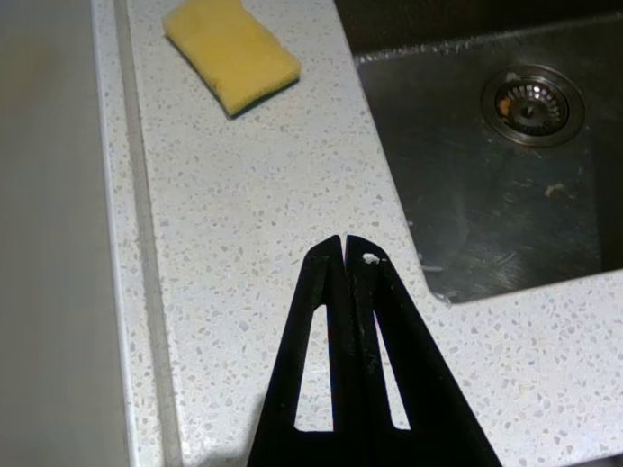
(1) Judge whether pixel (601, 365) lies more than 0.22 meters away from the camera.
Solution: yes
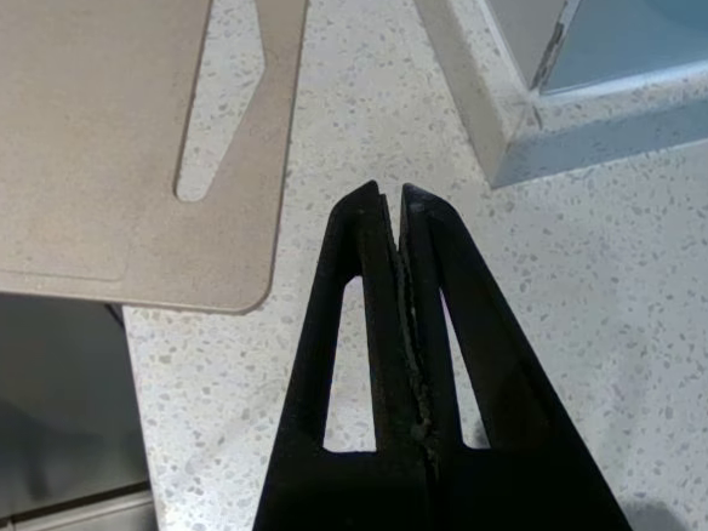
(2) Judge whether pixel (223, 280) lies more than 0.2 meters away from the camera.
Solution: yes
